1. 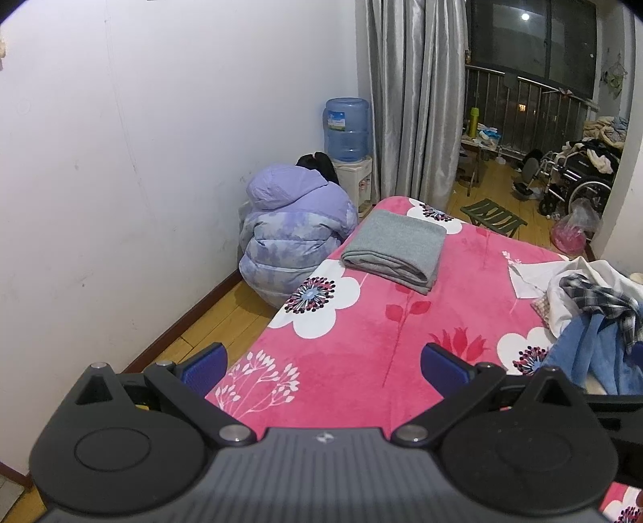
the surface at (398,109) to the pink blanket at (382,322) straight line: 141.4 cm
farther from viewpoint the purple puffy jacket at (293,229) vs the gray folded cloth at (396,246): the purple puffy jacket
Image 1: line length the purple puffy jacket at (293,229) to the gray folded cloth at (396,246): 42.6 cm
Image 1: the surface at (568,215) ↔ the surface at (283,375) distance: 177.6 cm
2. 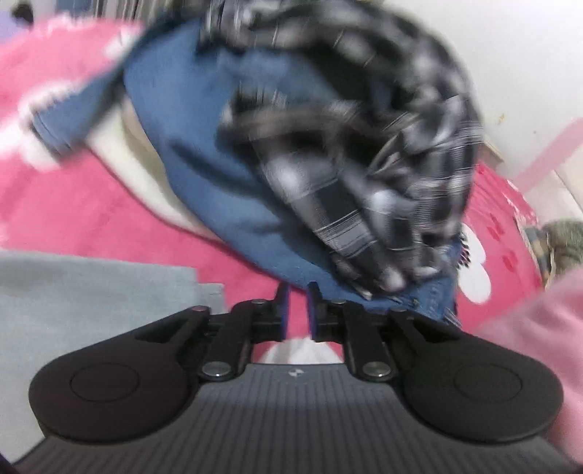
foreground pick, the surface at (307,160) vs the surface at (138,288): the surface at (138,288)
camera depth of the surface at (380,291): 23.6 cm
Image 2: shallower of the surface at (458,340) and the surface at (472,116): the surface at (458,340)
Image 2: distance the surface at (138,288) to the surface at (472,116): 38.4 cm
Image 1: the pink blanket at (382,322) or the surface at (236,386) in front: the surface at (236,386)
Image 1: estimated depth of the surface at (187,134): 97.5 cm
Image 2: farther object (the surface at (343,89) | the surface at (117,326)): the surface at (343,89)
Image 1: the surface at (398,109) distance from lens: 152.5 cm
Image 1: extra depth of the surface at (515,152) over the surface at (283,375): 181.5 cm
